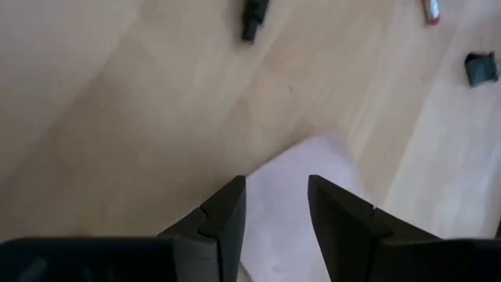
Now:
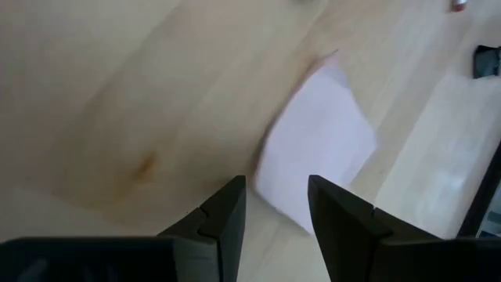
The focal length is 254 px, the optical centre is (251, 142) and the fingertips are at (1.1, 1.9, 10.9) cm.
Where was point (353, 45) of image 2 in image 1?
[311, 78]
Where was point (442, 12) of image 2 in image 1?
[417, 27]
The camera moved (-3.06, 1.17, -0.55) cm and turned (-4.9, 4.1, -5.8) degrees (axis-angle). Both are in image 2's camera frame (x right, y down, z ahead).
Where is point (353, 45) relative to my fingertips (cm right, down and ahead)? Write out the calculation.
Match in image 1: (311, 78)
Lens distortion: small
Corrected for the turn = (311, 78) rotated by (4.9, -4.1, 5.8) degrees = (301, 61)
Parallax in x = 301 - 353 = -52 px
Pixels from centre = 301 - 251 = 50 px
Depth = (focal length * move right - pixels from centre * move ahead) / parallax = (254 * (-3.06) - 50 * (-0.55)) / (-52) = (-777.24 - (-27.5)) / (-52) = -749.74 / (-52) = 14.4 cm
Right of the camera = (x - centre x) * depth / focal length = (353 - 251) * 14.4 / 254 = 5.8 cm
Down from the camera = (y - centre y) * depth / focal length = (45 - 142) * 14.4 / 254 = -5.5 cm
Offset = (right, down, depth) - fingertips = (5.8, -5.5, 14.4) - (1.1, 1.9, 10.9) = (4.7, -7.4, 3.5) cm
Would the fingertips close on that exact spot? no
